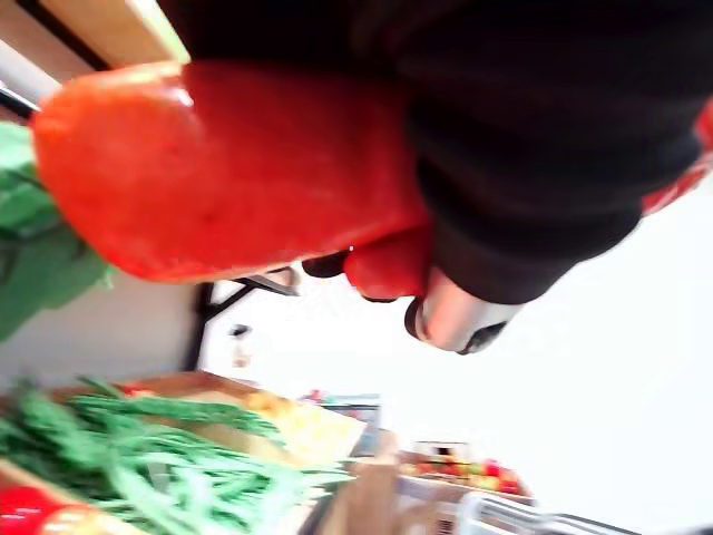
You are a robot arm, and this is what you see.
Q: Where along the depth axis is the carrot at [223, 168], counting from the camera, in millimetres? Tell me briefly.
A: The carrot at [223, 168] is at a depth of 69 millimetres.
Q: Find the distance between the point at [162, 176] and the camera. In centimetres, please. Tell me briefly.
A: The point at [162, 176] is at a depth of 6.8 centimetres.
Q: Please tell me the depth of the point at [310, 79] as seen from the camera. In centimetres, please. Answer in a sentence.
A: In camera coordinates, the point at [310, 79] has a depth of 7.2 centimetres.
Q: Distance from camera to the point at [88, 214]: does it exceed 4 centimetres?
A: Yes
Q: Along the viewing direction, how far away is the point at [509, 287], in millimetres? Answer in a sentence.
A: From the viewpoint of this photo, the point at [509, 287] is 75 millimetres away.
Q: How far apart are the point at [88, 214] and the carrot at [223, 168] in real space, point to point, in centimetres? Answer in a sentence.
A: The actual distance between the point at [88, 214] and the carrot at [223, 168] is close to 3.0 centimetres.
